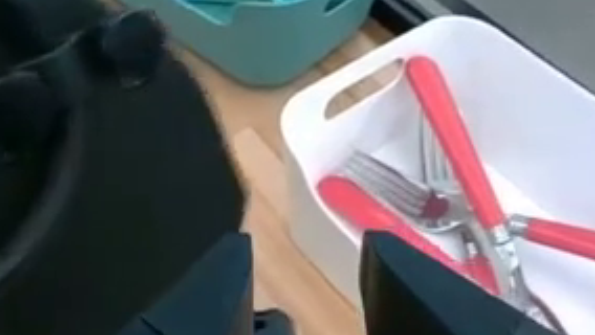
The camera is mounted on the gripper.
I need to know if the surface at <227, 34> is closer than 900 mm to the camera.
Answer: Yes.
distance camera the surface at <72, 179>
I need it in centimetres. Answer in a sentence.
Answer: The surface at <72, 179> is at a depth of 12.7 cm.
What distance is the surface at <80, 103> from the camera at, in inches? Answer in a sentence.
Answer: The z-distance from the camera to the surface at <80, 103> is 4.9 in.
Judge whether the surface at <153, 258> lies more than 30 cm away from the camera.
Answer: No.
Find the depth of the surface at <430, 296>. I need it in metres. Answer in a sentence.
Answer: The surface at <430, 296> lies at roughly 0.083 m from the camera.
